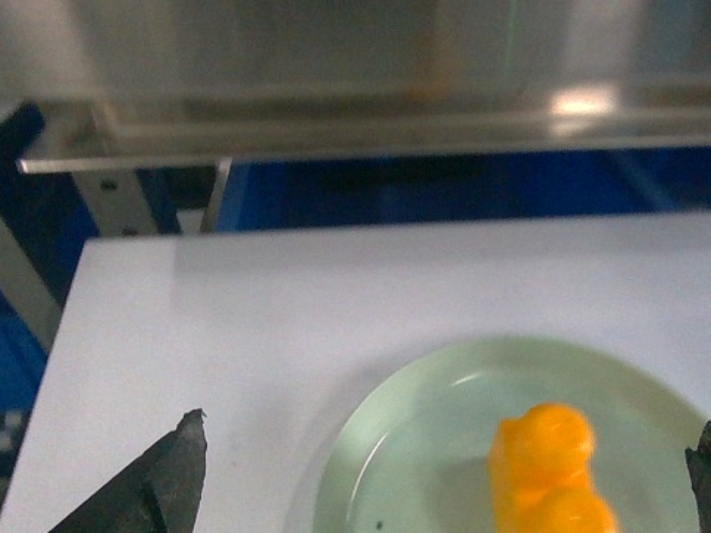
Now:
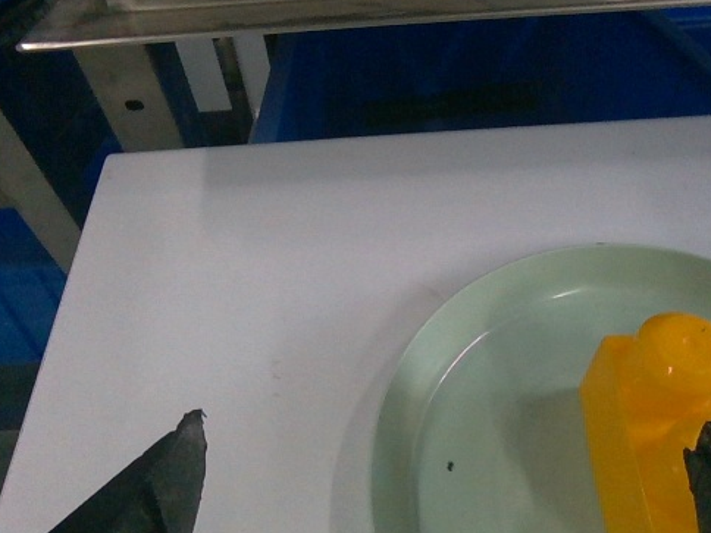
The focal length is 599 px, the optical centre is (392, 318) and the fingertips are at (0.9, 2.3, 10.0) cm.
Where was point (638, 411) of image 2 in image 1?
[524, 481]
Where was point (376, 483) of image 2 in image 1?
out of view
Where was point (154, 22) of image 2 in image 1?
[139, 144]
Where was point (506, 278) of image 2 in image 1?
[432, 363]
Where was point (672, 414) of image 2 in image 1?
[550, 483]
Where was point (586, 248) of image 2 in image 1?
[498, 339]
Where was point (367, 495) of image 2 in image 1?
out of view
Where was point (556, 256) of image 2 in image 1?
[473, 345]
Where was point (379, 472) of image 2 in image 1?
[320, 530]
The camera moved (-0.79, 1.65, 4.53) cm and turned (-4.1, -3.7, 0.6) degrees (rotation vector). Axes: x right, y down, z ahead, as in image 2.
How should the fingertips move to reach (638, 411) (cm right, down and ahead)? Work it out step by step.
Match in image 1: (524, 481)
Lens distortion: small
Corrected for the turn = (524, 481) rotated by (4.1, 3.7, -0.6) degrees = (564, 436)
Parallax in x = 564 - 638 = -74 px
Pixels from centre = 564 - 392 = 172 px
Depth = (focal length · move right - pixels from centre · move ahead) / parallax = (599 · (-0.79) - 172 · 4.53) / (-74) = (-473.21 - 779.16) / (-74) = -1252.37 / (-74) = 16.9 cm
Right of the camera = (x - centre x) · depth / focal length = (638 - 392) · 16.9 / 599 = 6.9 cm
Down from the camera = (y - centre y) · depth / focal length = (411 - 318) · 16.9 / 599 = 2.6 cm
From the fingertips = (right, down, depth) - fingertips = (6.9, 2.6, 16.9) - (0.9, 2.3, 10.0) = (6.0, 0.3, 6.9) cm
Between the fingers? no
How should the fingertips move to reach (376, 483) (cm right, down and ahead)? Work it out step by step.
Match in image 1: out of view, so can't triangulate
Depth by eye ≈ 19.2 cm
Right of the camera = (x - centre x) · depth / focal length = (376 - 392) · 19.2 / 599 = -0.5 cm
Down from the camera = (y - centre y) · depth / focal length = (483 - 318) · 19.2 / 599 = 5.3 cm
From the fingertips = (right, down, depth) - fingertips = (-0.5, 5.3, 19.2) - (0.9, 2.3, 10.0) = (-1.4, 3.0, 9.2) cm
Between the fingers? no
